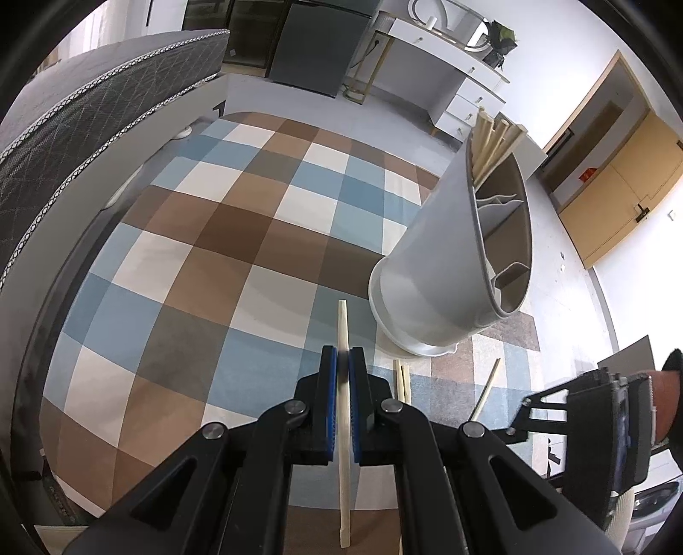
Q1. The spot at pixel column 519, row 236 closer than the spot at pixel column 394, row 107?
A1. Yes

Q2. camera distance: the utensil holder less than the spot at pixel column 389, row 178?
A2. Yes

